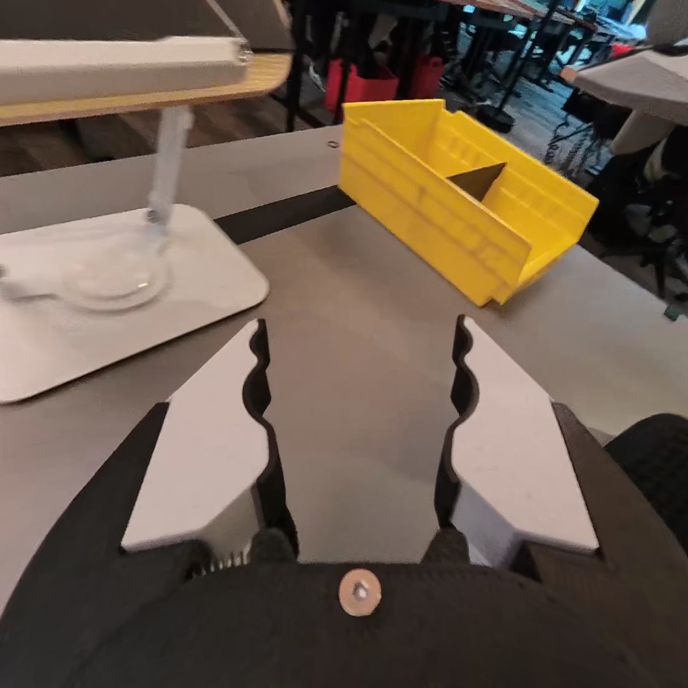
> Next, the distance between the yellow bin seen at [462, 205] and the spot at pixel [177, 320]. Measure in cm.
Somewhere around 30.1 cm.
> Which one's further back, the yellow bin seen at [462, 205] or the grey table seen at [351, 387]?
The yellow bin sits farther back.
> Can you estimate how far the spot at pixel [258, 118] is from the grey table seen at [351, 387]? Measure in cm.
roughly 234.6 cm
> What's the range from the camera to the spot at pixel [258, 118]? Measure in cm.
The camera is 212.8 cm from the spot at pixel [258, 118].
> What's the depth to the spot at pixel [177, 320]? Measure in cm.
I'd estimate 30.1 cm.
